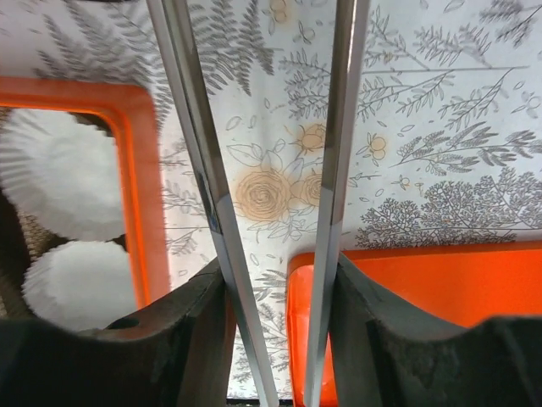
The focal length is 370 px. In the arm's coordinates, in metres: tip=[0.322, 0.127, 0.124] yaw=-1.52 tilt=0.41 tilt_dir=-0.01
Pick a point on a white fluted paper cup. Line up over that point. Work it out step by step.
White fluted paper cup: pixel (54, 153)
Where the gripper would land: (279, 156)
Error right in the image ≈ -0.151 m
Error up in the image ≈ 0.009 m
Image right, in the arm's axes = (cos(yaw), sin(yaw)) = (cos(-1.52), sin(-1.52)) = (0.051, -0.999)
Image up, in the arm's axes = (-sin(yaw), cos(yaw)) = (0.999, 0.051)
Move = error right × image right + error up × image up = -0.151 × (0.051, -0.999) + 0.009 × (0.999, 0.051) = (0.001, 0.151) m
Goal = tip + move = (0.322, 0.127) + (0.001, 0.151) = (0.323, 0.278) m
Distance to move = √(0.001² + 0.151²) = 0.151 m
Lined up to begin with (within 0.02 m)? 0.151 ≥ 0.02, so no
